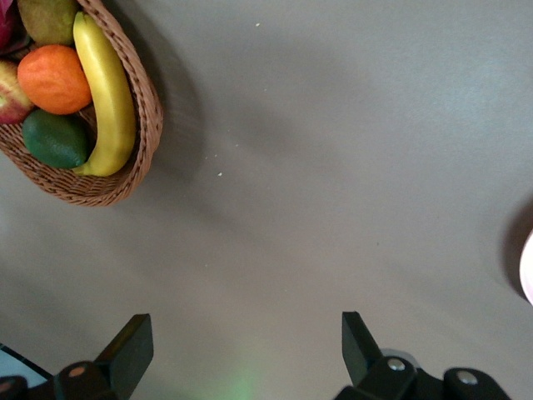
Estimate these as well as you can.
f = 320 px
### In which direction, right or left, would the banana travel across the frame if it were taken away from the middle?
Left

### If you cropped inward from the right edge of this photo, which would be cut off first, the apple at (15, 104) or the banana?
The banana

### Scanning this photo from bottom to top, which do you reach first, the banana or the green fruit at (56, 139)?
The green fruit

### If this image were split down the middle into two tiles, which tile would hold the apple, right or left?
Left

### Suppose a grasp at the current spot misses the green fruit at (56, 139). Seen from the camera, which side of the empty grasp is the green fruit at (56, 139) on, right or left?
Left

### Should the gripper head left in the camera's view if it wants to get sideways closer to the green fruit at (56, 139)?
Yes

